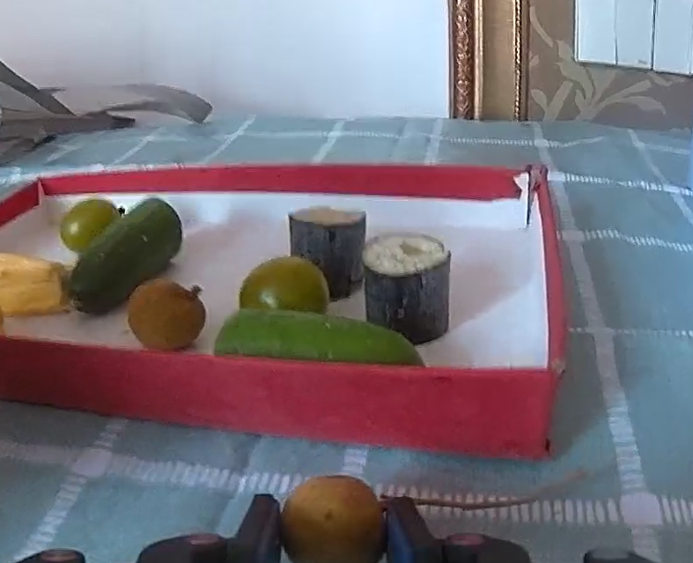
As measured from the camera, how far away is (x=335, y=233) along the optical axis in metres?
0.290

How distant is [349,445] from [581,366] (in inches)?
4.01

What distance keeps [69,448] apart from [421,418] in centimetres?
12.5

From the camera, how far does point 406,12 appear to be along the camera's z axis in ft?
2.427

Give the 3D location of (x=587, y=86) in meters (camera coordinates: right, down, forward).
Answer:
(0.258, -0.214, 0.656)

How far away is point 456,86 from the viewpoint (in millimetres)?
671

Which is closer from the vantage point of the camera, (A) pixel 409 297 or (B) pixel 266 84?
(A) pixel 409 297

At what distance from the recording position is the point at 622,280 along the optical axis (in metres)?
0.314

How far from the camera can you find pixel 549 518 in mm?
179

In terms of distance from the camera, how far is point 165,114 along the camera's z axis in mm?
672

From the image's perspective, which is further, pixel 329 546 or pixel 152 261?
pixel 152 261

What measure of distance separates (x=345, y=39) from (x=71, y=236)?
0.527m

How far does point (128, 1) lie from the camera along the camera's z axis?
778 mm

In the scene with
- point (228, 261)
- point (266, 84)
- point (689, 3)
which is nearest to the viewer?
point (228, 261)

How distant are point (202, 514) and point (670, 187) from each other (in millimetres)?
407

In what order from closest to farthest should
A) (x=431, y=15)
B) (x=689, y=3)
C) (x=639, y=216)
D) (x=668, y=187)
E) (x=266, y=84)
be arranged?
(x=639, y=216), (x=668, y=187), (x=689, y=3), (x=431, y=15), (x=266, y=84)

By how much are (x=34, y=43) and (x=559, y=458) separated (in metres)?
0.893

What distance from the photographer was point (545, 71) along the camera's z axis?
0.657 m

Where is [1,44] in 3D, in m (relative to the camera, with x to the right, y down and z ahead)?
(-0.496, -0.359, 0.823)

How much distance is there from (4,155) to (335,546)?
1.905ft

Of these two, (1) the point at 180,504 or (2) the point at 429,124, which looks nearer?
(1) the point at 180,504

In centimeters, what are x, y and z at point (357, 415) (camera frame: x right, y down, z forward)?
(0.3, 4.1, 19.9)

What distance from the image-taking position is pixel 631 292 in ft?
0.996
